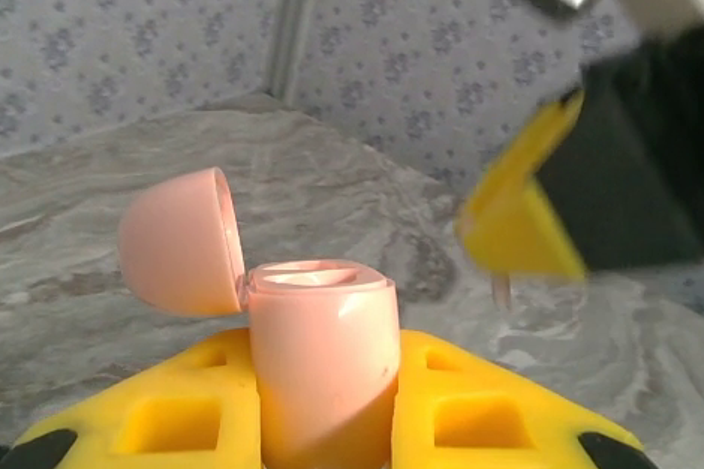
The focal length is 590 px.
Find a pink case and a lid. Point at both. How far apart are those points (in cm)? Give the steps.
Pink case: pixel (321, 367), depth ≈ 7.0 cm
Lid: pixel (180, 238), depth ≈ 7.8 cm
Gap across the image ≈ 2.4 cm
Depth gap = 7.8 − 7.0 = 0.8 cm
Total distance = √(gap across the image² + depth gap²) = √(2.4² + 0.8²) = 2.5 cm
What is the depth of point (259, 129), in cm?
78.7
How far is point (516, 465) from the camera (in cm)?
5.7
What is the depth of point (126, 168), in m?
0.629
